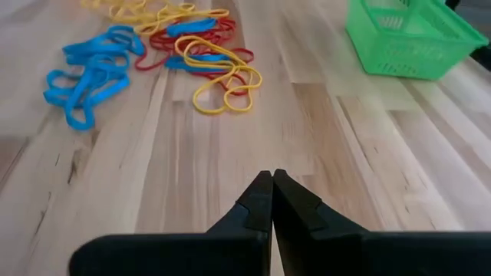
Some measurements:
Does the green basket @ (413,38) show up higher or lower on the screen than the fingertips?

Higher.

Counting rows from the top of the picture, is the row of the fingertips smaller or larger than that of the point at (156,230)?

Smaller.

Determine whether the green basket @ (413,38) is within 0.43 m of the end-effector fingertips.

Yep.

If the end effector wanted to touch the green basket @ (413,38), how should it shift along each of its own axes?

Right: 0.155 m / up: 0.063 m / forward: 0.175 m.

